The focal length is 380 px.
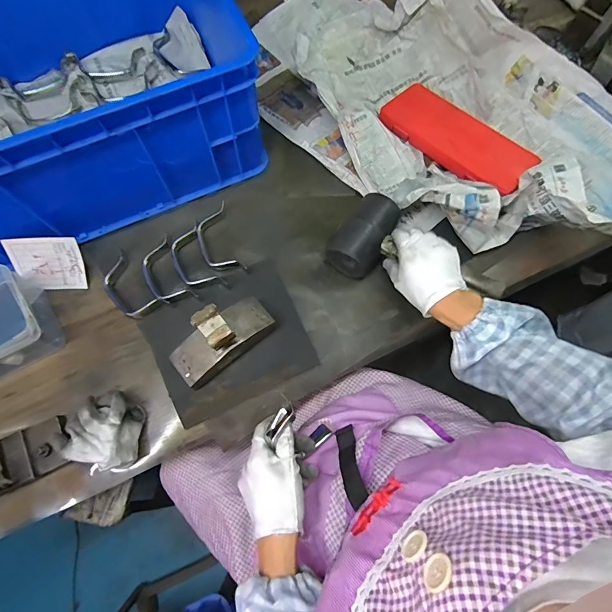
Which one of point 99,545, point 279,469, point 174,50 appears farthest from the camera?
point 99,545

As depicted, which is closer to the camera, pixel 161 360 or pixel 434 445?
pixel 434 445

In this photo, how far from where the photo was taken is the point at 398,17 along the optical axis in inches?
25.71

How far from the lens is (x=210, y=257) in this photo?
583 millimetres

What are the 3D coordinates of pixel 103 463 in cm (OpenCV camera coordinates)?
(-23.6, 18.3, 43.8)

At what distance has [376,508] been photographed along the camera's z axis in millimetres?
296

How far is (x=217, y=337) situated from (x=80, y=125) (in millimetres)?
282

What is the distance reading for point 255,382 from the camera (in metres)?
0.53

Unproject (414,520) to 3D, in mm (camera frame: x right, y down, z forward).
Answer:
(73, 144, 253)

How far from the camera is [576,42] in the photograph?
647mm

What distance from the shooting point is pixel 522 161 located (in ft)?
1.94

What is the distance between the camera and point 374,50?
0.68 meters

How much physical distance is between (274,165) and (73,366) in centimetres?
44.0

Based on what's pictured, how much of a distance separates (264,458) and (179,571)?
3.578ft

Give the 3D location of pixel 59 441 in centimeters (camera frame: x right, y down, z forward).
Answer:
(-29.1, 16.0, 44.4)

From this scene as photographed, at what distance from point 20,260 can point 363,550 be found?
0.58 meters

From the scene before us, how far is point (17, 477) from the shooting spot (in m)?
0.46

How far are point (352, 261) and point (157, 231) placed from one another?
0.31 meters

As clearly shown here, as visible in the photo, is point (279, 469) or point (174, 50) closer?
point (279, 469)

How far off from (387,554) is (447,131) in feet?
2.00

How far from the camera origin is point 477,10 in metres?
0.61

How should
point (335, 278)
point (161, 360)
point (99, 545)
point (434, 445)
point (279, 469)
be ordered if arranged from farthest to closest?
point (99, 545)
point (335, 278)
point (161, 360)
point (434, 445)
point (279, 469)

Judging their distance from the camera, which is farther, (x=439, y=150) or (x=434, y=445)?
(x=439, y=150)
